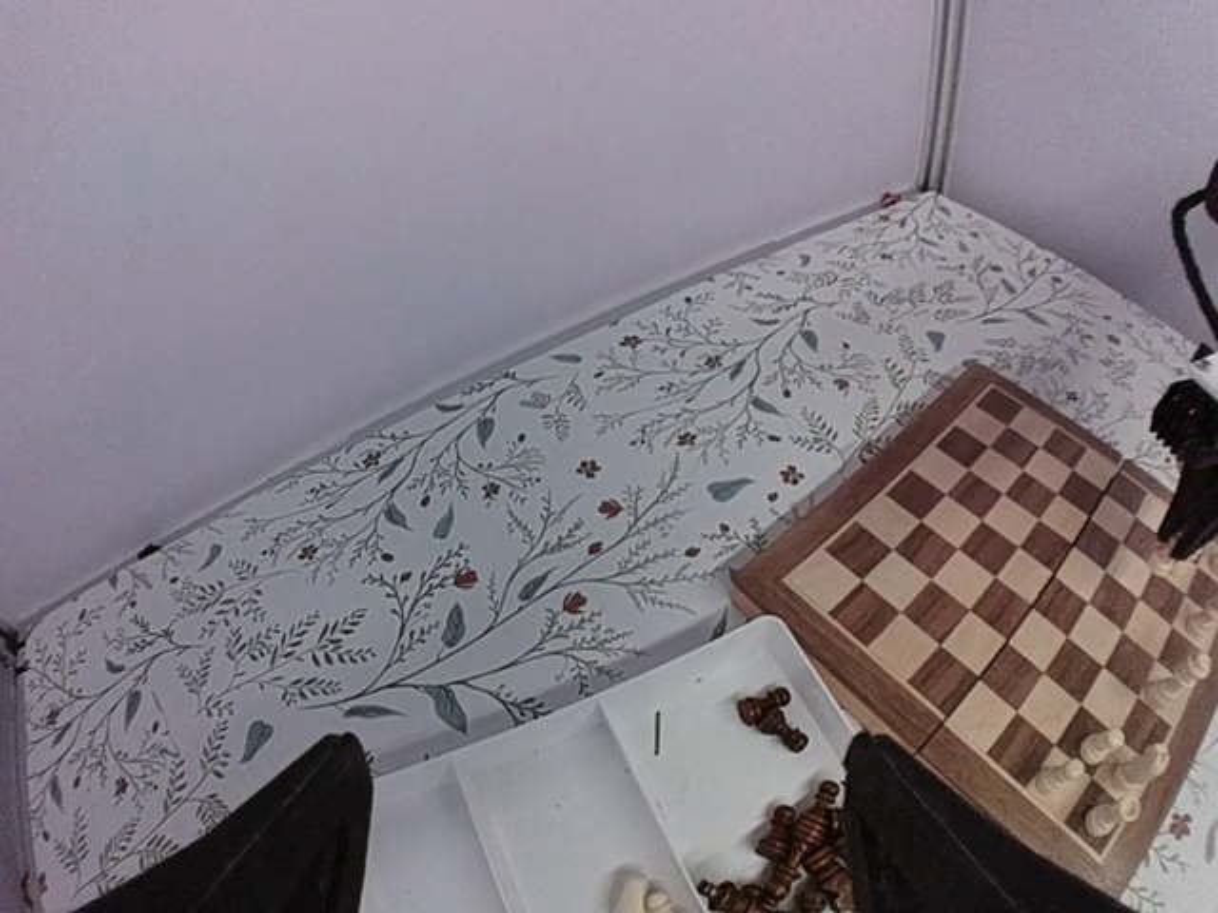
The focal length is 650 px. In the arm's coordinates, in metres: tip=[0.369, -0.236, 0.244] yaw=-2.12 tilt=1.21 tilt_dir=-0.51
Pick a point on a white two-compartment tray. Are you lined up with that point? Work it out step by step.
White two-compartment tray: at (530, 818)
Spot straight below the gripper: (651, 891)
Offset right in the image ≈ -0.061 m
Offset up in the image ≈ 0.040 m
Image right, in the arm's axes = (cos(yaw), sin(yaw)) = (cos(-2.12), sin(-2.12)) = (-0.522, -0.853)
Image up, in the arm's axes = (-sin(yaw), cos(yaw)) = (0.853, -0.522)
Move = offset right × image right + offset up × image up = -0.061 × (-0.522, -0.853) + 0.040 × (0.853, -0.522) = (0.066, 0.031) m
Goal = tip + move = (0.369, -0.236) + (0.066, 0.031) = (0.435, -0.205) m
Distance to move = √(0.066² + 0.031²) = 0.073 m
Lined up (within 0.02 m)? 0.073 ≥ 0.02, so no
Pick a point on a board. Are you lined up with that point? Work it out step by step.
Board: at (975, 588)
Spot straight below the gripper: (651, 891)
Offset right in the image ≈ 0.196 m
Offset up in the image ≈ 0.142 m
Image right, in the arm's axes = (cos(yaw), sin(yaw)) = (cos(-2.12), sin(-2.12)) = (-0.522, -0.853)
Image up, in the arm's axes = (-sin(yaw), cos(yaw)) = (0.853, -0.522)
Move = offset right × image right + offset up × image up = 0.196 × (-0.522, -0.853) + 0.142 × (0.853, -0.522) = (0.019, -0.241) m
Goal = tip + move = (0.369, -0.236) + (0.019, -0.241) = (0.388, -0.477) m
Distance to move = √(0.019² + (-0.241)²) = 0.242 m
Lined up (within 0.02 m)? 0.242 ≥ 0.02, so no
